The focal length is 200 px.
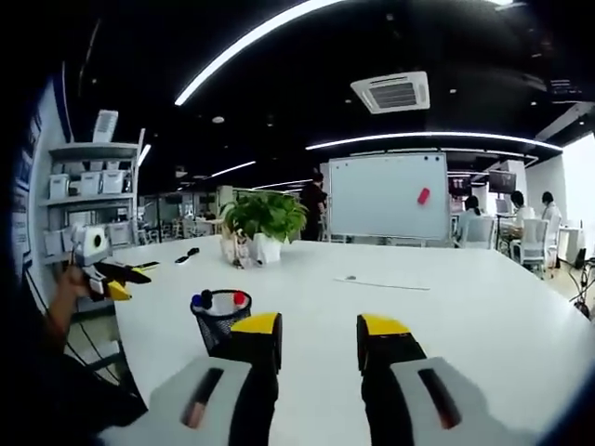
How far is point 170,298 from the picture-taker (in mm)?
405

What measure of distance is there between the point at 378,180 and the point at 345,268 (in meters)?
0.87

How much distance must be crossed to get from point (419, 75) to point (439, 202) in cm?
162.1

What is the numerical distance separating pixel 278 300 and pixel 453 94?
11.009 feet

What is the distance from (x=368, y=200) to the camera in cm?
138.9

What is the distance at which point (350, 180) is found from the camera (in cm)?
144.8

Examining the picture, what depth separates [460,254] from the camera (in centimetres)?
75.2

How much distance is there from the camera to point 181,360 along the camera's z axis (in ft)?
0.66

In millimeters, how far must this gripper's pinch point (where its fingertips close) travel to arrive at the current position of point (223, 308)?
148

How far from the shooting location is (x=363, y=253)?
0.95 metres

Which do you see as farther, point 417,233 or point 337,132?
point 337,132

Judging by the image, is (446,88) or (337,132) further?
(337,132)

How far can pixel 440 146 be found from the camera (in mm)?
3929

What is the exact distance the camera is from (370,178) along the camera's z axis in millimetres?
1367

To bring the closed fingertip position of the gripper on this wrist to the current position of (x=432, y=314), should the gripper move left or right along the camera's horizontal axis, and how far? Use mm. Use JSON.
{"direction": "right", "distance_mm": 242}

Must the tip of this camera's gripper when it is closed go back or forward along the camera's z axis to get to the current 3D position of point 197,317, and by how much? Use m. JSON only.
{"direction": "forward", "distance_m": 0.070}

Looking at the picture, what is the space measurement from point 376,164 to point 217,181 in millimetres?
5492

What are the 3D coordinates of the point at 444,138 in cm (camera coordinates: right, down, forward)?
(313.4, -208.4, 349.8)

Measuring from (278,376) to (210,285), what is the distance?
427 mm

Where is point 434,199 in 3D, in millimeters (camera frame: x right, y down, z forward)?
(828, -188, 1131)

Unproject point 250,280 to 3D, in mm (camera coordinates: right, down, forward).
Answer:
(-200, 173, 604)

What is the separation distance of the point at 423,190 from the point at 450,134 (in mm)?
3308

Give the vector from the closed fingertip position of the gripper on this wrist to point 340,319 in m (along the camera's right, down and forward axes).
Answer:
(0.047, 0.130, 0.235)

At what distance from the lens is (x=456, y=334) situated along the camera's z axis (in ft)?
0.78

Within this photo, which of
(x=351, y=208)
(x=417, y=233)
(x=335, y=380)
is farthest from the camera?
(x=351, y=208)

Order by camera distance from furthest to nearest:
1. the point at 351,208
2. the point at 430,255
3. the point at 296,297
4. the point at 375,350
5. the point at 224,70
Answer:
the point at 224,70, the point at 351,208, the point at 430,255, the point at 296,297, the point at 375,350

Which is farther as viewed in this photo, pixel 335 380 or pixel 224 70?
pixel 224 70
